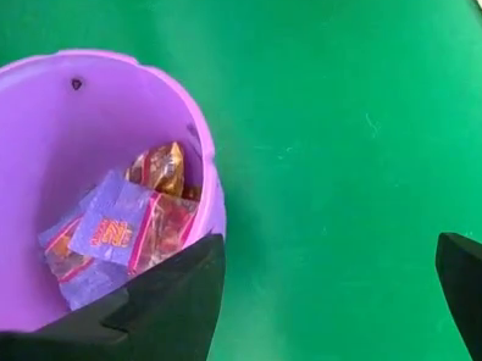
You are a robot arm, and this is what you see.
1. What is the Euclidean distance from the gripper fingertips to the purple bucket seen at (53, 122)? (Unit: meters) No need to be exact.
0.27 m
